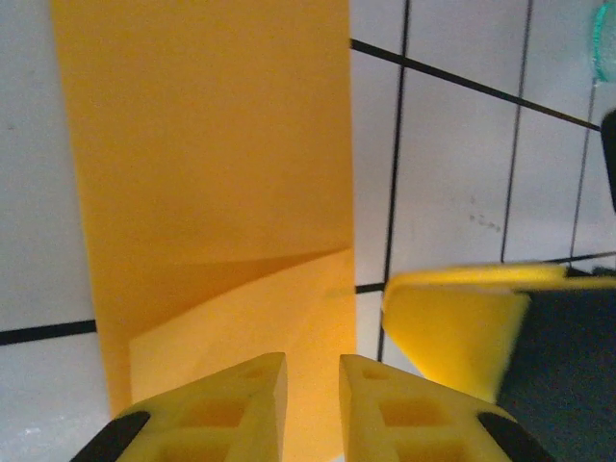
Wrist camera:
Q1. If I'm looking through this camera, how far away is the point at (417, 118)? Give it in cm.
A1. 17 cm

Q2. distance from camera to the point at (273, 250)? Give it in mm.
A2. 140 mm

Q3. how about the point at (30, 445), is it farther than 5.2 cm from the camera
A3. yes

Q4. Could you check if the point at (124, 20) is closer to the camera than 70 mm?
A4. no

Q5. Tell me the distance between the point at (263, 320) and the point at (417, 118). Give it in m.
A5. 0.11 m

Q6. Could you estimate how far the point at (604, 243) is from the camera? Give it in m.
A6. 0.32 m

